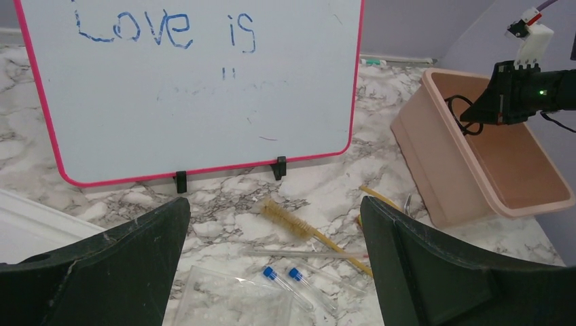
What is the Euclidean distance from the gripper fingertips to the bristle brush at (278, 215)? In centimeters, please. 29.1 centimeters
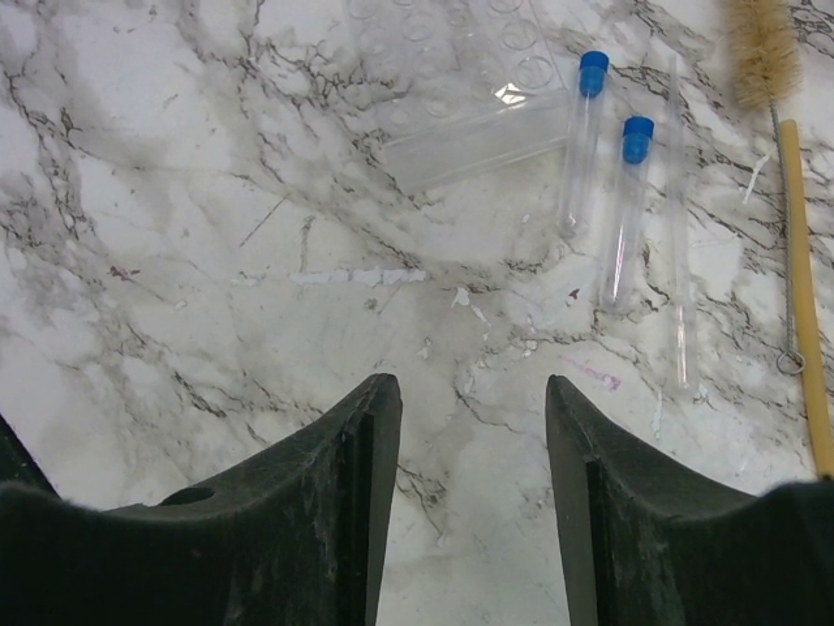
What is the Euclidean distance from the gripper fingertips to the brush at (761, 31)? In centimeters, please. 20.3 centimeters
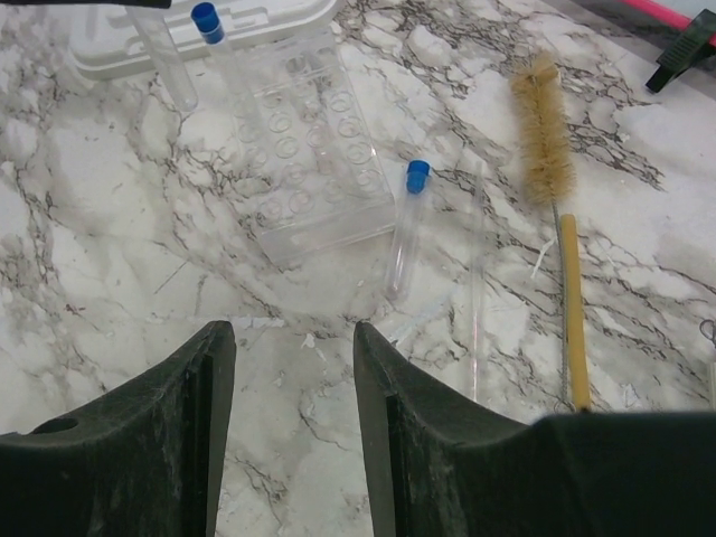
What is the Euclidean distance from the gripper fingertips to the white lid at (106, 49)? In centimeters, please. 31.5 centimeters
